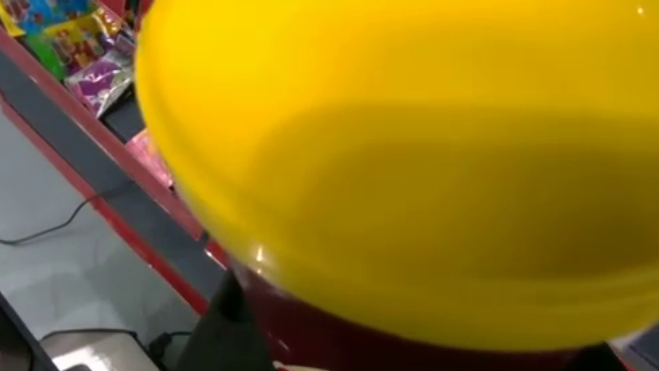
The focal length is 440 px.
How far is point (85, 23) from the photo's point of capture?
83.4 cm

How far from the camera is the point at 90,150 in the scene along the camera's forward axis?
1.15 meters

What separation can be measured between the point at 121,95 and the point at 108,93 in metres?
0.02

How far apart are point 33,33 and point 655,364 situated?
0.98 meters

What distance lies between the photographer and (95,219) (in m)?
1.17

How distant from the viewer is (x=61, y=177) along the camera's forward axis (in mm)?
1211

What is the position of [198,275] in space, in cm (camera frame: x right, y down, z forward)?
(-30.1, 21.1, 102.5)

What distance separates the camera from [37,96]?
1213 millimetres

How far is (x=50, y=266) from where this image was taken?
3.660ft

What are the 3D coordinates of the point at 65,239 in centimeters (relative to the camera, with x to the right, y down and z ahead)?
(-67.3, 14.0, 114.4)

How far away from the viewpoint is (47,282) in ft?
3.61

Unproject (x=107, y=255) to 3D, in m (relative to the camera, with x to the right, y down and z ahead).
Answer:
(-0.563, 0.180, 1.133)

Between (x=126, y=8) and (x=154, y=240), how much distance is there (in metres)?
0.81

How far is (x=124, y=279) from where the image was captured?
3.644 feet

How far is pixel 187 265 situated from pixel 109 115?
16.20 inches

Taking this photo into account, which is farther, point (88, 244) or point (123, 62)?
point (88, 244)

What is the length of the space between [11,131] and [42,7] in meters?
0.58

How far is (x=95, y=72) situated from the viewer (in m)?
0.77

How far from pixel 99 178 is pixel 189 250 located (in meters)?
0.30
